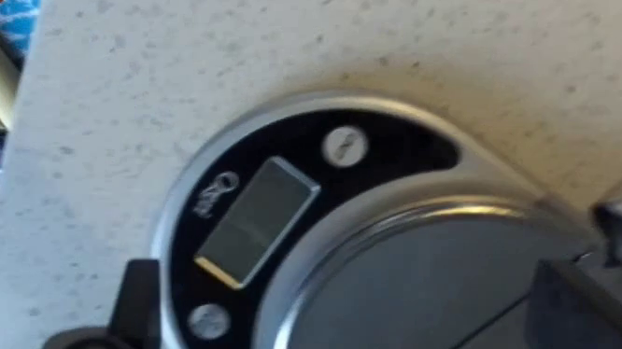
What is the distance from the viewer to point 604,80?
28.9 cm

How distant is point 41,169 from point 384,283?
14.8cm

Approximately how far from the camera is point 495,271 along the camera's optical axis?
26.0 centimetres

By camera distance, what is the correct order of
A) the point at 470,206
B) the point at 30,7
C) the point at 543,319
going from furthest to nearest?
1. the point at 30,7
2. the point at 470,206
3. the point at 543,319

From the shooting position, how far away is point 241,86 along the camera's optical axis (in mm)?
278

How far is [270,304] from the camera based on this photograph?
0.271 m

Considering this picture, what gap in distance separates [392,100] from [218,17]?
7.5cm

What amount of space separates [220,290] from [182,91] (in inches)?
3.24

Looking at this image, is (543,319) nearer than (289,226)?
Yes

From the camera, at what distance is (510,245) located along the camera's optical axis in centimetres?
25.8

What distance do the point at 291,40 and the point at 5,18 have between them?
71.6 centimetres

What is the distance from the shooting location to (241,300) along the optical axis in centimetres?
27.4

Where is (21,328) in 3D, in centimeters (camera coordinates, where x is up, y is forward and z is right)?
(-6.9, 29.1, -13.0)

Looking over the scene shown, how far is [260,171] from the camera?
26.6 cm

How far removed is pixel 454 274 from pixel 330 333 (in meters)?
0.051

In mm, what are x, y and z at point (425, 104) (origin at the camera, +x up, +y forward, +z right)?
(27, 285, 45)

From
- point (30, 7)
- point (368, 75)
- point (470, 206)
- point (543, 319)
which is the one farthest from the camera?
point (30, 7)

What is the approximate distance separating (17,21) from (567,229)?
79.1 centimetres

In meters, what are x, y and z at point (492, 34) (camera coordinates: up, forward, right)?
(0.054, 0.282, 0.069)

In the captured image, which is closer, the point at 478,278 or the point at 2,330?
the point at 478,278

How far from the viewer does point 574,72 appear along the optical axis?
287 mm

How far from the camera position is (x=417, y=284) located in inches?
10.24

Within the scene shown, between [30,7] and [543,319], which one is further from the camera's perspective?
[30,7]
